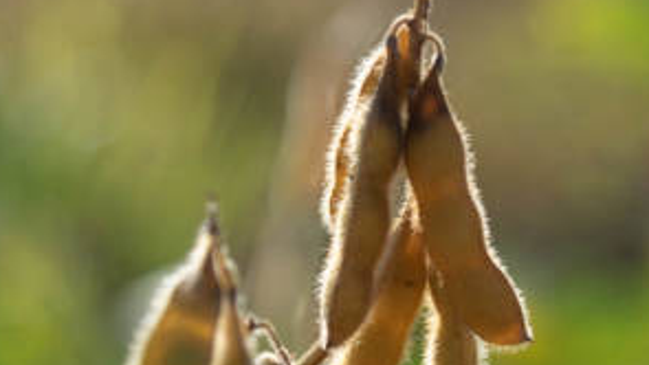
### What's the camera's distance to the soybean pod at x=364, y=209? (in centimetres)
39.7 cm.

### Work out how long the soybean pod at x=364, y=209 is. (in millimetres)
43 mm.

